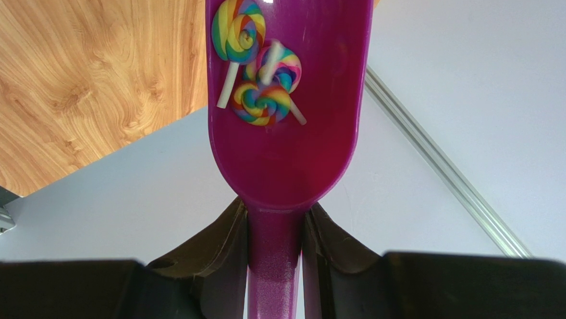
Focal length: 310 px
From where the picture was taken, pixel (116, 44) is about 291 mm away.
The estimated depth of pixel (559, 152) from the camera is 554 mm.
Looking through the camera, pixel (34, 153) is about 344 mm away.
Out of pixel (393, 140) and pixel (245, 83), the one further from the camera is pixel (393, 140).
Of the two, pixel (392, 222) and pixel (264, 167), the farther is pixel (392, 222).
